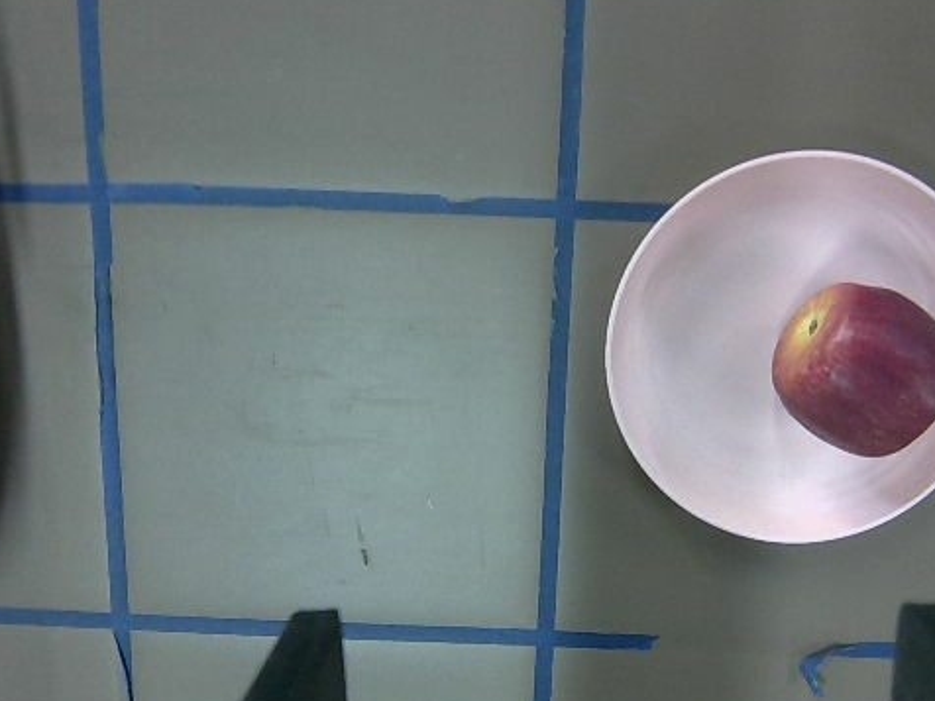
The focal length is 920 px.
How much should the end effector move right or left, up or down, and forward or back to get to the pink plate @ [712, 336], in cm? Format: JSON Use signs: + is right and down and forward.
Answer:
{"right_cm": 6.5, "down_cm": -1.1, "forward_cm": 32.8}
From the tips of the fingers, how far forward along the approach axis is the apple @ [865, 366], in cm? Format: JSON
Answer:
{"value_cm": 25.4}
what correction lines the end effector up with the apple @ [865, 366]? horizontal and vertical
Measure in cm. Format: JSON Use signs: + is right and down.
Answer:
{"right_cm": 12.1, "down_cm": -0.7}
